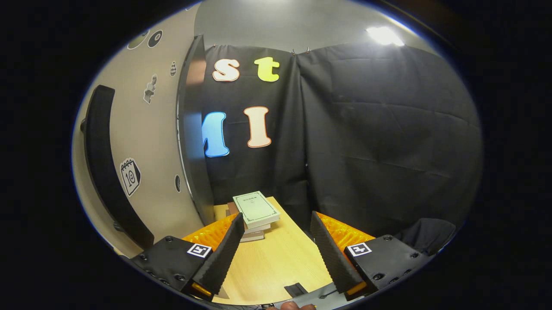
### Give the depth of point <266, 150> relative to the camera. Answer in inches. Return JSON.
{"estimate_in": 38.2}

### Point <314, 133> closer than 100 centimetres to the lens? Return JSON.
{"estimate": true}

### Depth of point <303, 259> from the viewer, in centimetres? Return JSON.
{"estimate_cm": 38.9}

